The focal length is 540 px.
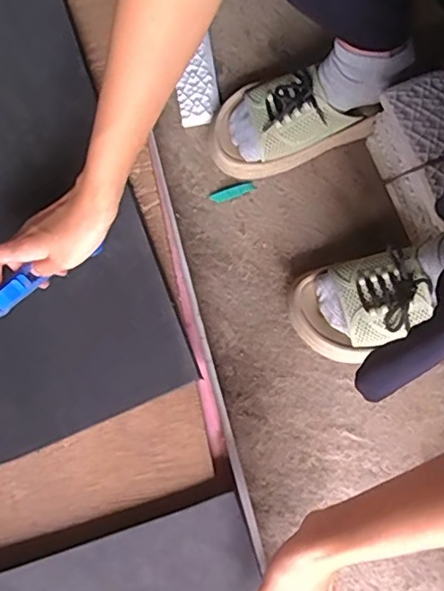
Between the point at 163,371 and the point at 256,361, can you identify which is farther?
the point at 256,361

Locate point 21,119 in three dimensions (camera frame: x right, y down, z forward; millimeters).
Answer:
(-210, -185, 574)

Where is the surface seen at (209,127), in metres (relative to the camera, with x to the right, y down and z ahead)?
(-0.014, -0.196, 0.629)

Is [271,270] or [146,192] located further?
[271,270]

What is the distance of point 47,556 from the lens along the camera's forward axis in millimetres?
484

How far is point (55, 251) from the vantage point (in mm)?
449

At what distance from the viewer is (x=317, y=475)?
22.16 inches

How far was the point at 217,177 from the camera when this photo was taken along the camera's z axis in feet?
2.068

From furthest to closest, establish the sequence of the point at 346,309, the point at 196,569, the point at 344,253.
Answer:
1. the point at 344,253
2. the point at 346,309
3. the point at 196,569

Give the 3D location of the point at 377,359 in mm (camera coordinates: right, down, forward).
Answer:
(112, 46, 390)

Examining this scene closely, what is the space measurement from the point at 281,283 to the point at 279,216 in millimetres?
79

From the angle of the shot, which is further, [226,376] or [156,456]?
[226,376]

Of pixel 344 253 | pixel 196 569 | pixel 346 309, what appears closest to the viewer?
pixel 196 569

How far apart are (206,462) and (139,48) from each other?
351mm

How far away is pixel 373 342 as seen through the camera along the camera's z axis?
541 mm

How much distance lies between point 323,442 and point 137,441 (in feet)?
0.636

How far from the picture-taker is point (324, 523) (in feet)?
1.290

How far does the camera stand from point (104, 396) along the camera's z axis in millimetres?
503

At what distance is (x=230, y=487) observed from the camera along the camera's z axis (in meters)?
0.487

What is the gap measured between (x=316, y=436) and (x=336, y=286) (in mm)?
159

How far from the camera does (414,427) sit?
22.28 inches

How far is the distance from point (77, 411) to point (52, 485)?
2.90 inches

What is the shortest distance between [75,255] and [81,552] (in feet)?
0.844
